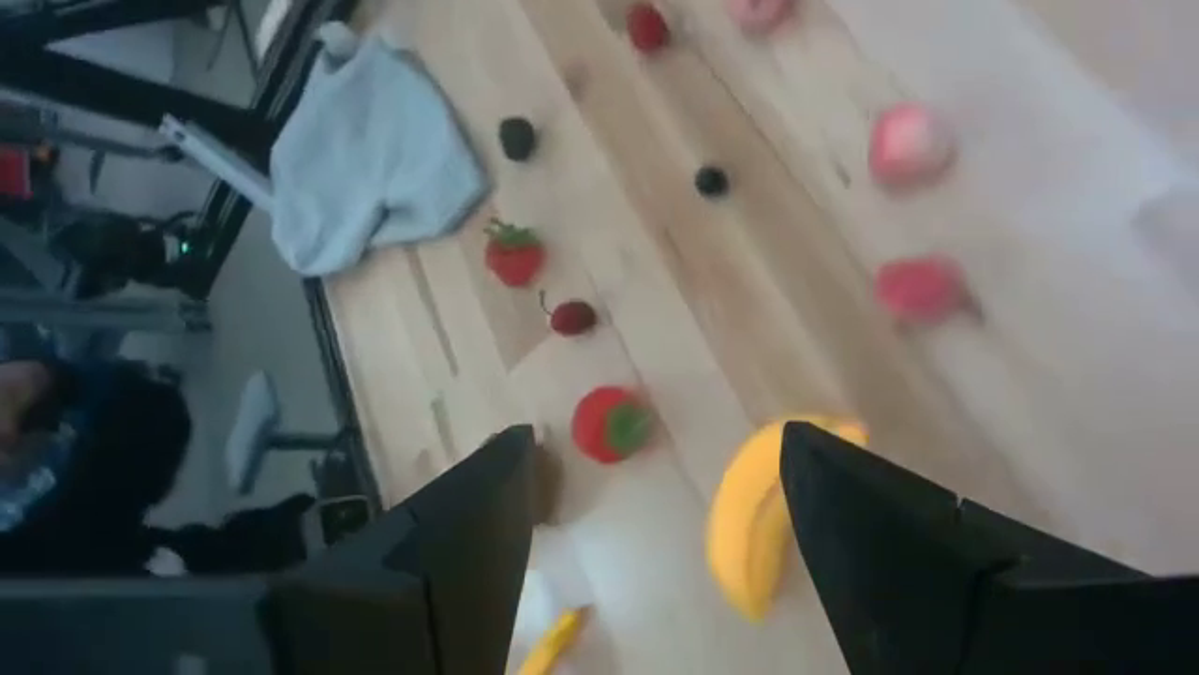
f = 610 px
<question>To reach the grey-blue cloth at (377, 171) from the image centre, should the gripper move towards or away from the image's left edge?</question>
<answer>towards</answer>
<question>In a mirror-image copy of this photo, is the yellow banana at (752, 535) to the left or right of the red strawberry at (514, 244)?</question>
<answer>left</answer>
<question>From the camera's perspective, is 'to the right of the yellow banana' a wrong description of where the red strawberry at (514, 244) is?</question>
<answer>yes</answer>
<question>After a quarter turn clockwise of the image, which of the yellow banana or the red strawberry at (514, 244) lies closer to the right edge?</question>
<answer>the red strawberry</answer>
